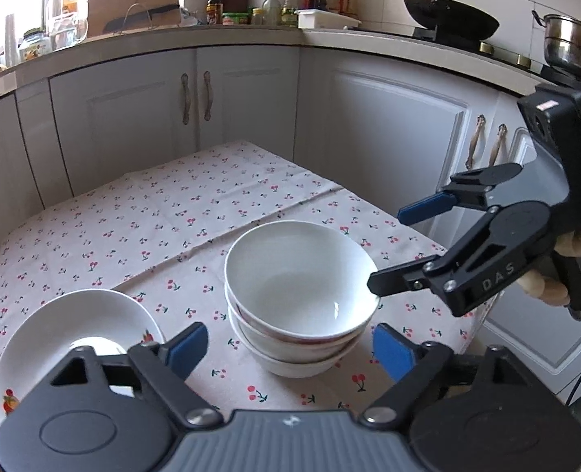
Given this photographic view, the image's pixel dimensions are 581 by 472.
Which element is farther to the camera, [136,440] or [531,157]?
[531,157]

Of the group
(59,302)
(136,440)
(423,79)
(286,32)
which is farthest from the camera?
(286,32)

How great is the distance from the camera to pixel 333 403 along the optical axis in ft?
0.714

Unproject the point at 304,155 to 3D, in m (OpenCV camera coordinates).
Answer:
(0.052, -0.294, 1.081)

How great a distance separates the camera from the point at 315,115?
0.967 meters

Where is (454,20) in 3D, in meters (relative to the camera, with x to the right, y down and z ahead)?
(0.464, -0.629, 0.613)

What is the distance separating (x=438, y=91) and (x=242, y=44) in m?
0.542

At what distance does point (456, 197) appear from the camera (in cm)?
23.0

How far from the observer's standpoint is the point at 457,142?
25.70 inches

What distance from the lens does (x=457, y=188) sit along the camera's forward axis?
0.229 metres

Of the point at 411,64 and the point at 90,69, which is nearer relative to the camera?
the point at 90,69

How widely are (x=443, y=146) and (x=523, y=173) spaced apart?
58.9 centimetres

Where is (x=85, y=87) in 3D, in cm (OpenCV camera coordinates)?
(-47.0, -35.2, 52.3)

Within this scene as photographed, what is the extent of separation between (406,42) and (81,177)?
0.855 m

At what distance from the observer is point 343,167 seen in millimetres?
971

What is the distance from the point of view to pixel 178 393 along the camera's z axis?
0.068 metres

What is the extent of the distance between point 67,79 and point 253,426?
2.502ft

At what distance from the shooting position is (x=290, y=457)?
4.4 cm

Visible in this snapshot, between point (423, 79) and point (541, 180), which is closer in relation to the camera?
point (541, 180)

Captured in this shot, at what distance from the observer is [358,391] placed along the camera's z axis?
0.227 m

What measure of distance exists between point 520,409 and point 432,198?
22.5 cm

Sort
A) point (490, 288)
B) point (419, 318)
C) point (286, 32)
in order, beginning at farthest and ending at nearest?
1. point (286, 32)
2. point (419, 318)
3. point (490, 288)

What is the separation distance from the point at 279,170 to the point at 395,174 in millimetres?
429
